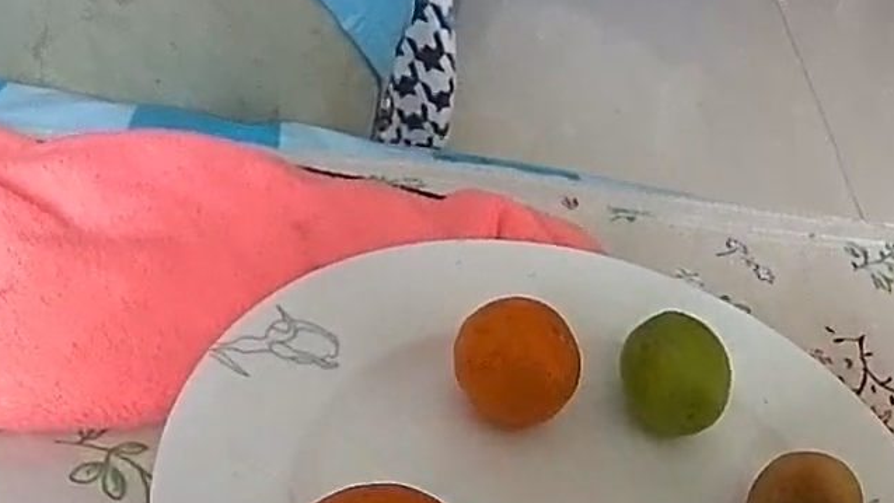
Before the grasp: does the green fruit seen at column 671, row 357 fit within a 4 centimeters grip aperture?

Yes

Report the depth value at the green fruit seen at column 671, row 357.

26.9 centimeters

